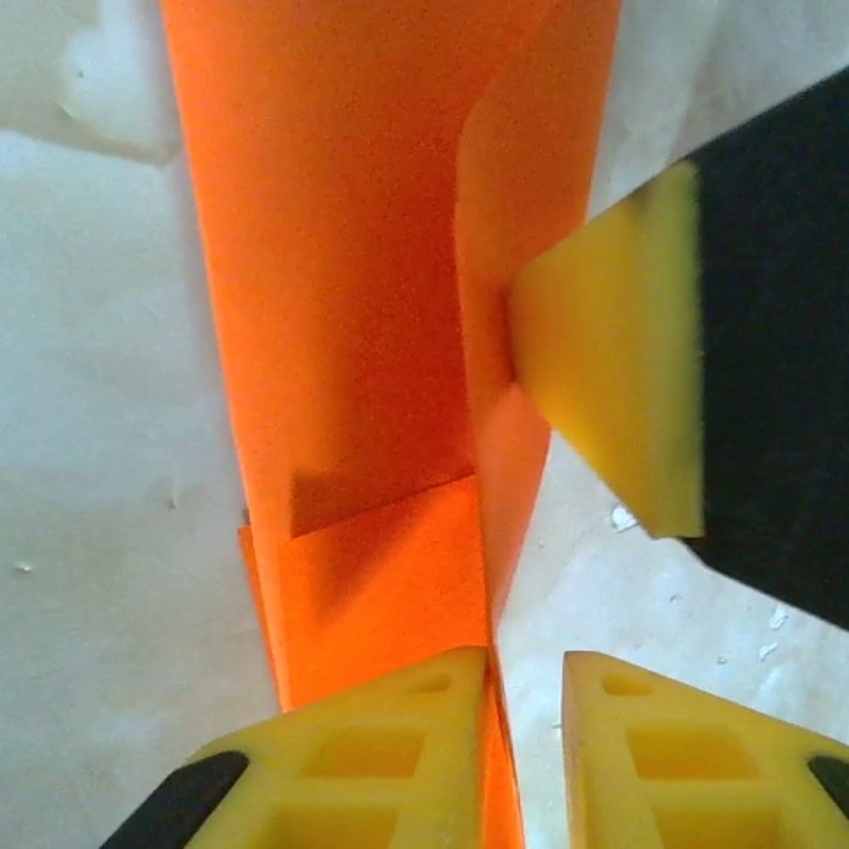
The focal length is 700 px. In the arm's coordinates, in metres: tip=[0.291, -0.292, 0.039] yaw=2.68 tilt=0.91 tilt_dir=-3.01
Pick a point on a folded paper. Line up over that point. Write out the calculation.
Folded paper: pixel (358, 266)
Spot straight below the gripper: (427, 649)
Gap right in the picture ≈ -0.012 m
Gap up in the picture ≈ 0.058 m
Picture right, in the arm's axes = (cos(yaw), sin(yaw)) = (cos(2.68), sin(2.68)) = (-0.895, 0.445)
Picture up, in the arm's axes = (-sin(yaw), cos(yaw)) = (-0.445, -0.895)
Move = gap right × picture right + gap up × picture up = -0.012 × (-0.895, 0.445) + 0.058 × (-0.445, -0.895) = (-0.015, -0.057) m
New position = tip + move = (0.291, -0.292) + (-0.015, -0.057) = (0.276, -0.349) m
Length of the move = √((-0.015)² + (-0.057)²) = 0.059 m
Lined up before the move (within 0.02 m)? 0.059 ≥ 0.02, so no
